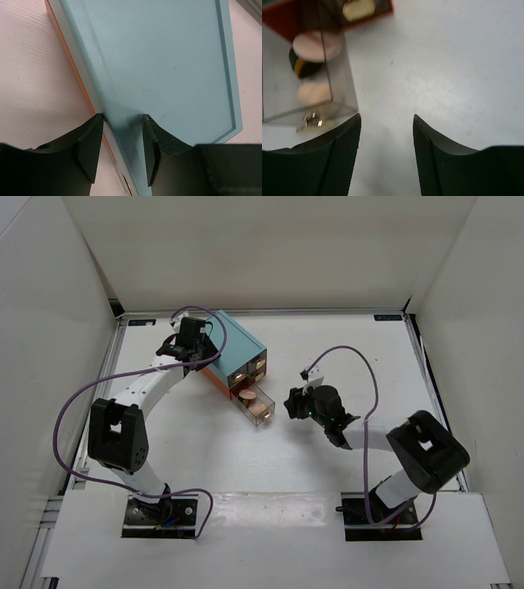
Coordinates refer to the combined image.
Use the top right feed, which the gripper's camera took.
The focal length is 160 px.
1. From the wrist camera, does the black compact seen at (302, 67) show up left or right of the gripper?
Left.
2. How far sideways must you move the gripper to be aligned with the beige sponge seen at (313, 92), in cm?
8.7 centimetres left.
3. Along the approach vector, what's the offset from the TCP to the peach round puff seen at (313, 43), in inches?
4.1 inches.
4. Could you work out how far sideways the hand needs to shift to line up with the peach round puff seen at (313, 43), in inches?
3.8 inches left.
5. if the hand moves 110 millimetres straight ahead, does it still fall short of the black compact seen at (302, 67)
No.
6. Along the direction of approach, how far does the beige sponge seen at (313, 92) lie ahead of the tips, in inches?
1.7 inches.
